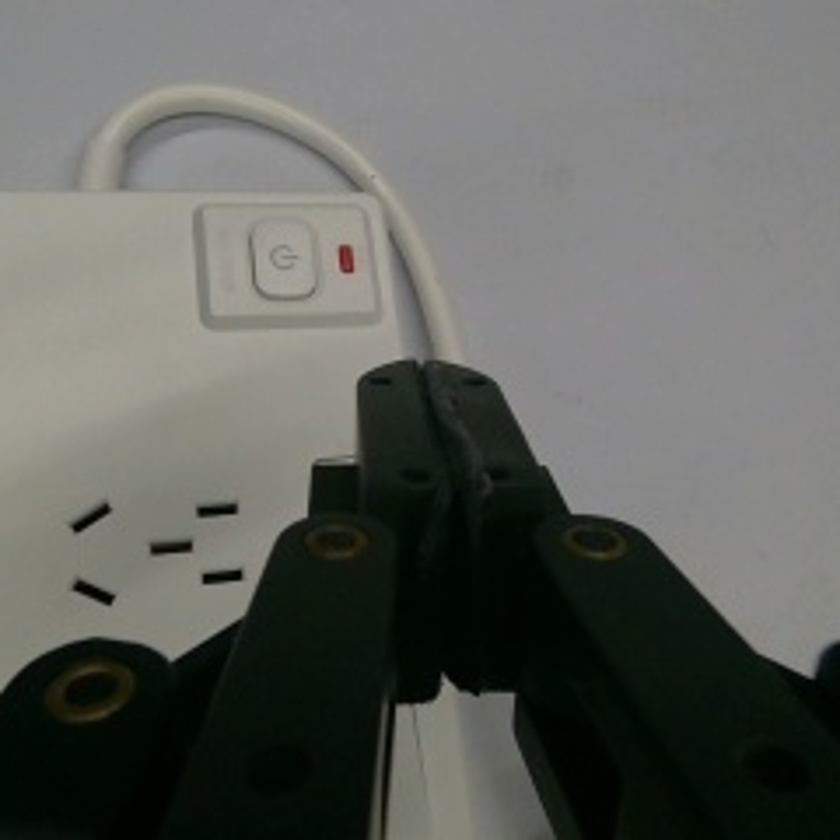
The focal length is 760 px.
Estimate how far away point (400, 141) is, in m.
0.209
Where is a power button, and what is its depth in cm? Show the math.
Location: (281, 243)
Edge pixels: (253, 260), (316, 260)
Span in pixels = 316 - 253 = 63 px
Physical span ≈ 1.3 cm
Depth = focal length × physical span / span in pixels = 760 × 1.3 / 63 = 15.7 cm
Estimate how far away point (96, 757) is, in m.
0.053
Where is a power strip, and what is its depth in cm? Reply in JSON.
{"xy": [194, 316], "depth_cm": 15.8}
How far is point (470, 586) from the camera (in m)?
0.081
